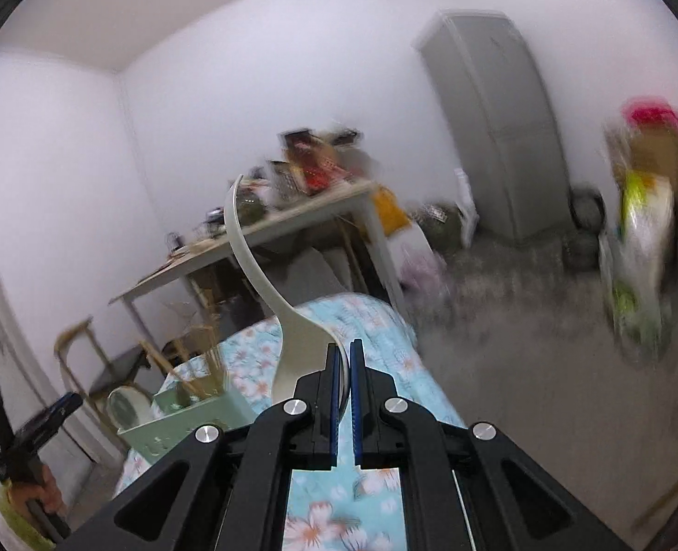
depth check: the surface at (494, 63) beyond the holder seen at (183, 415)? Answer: Yes
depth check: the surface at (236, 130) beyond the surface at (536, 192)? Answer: Yes
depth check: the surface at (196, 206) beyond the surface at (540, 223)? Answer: Yes
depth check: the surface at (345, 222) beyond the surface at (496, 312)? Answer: Yes
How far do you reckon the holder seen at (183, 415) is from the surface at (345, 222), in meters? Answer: 1.78 m
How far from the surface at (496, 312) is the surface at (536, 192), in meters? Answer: 0.98 m
